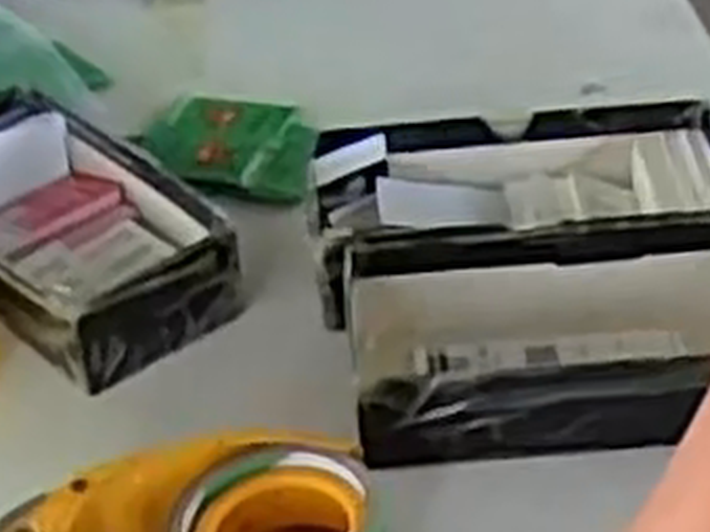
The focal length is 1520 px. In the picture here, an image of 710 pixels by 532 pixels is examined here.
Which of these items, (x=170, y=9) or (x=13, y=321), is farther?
(x=170, y=9)

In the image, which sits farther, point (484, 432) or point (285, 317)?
point (285, 317)

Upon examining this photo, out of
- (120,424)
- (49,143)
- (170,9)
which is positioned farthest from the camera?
(170,9)

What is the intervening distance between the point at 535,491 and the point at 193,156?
0.292 m

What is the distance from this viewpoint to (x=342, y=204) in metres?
0.800

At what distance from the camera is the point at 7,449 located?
69.9 cm

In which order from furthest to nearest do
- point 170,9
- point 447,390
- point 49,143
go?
point 170,9 → point 49,143 → point 447,390

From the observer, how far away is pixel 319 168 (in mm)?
783

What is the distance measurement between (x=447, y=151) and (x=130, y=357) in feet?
0.663

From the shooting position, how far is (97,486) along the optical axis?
0.603 m

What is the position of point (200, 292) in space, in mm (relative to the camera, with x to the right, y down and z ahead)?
(-74, 13, 726)

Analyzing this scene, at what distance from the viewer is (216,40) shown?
981mm

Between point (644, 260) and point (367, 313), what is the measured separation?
5.35 inches

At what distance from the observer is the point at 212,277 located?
0.729m

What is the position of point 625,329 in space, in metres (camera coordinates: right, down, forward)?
(0.132, 0.031, 0.744)

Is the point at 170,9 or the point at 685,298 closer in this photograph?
the point at 685,298

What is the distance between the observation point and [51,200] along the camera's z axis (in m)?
0.795

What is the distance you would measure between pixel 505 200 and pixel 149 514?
0.288 m

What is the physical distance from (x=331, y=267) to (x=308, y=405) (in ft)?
0.246

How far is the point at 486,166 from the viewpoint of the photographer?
2.643 feet

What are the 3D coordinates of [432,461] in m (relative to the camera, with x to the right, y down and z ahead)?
(0.035, 0.088, 0.681)

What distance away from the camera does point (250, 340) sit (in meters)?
0.749

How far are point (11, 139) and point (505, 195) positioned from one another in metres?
0.260
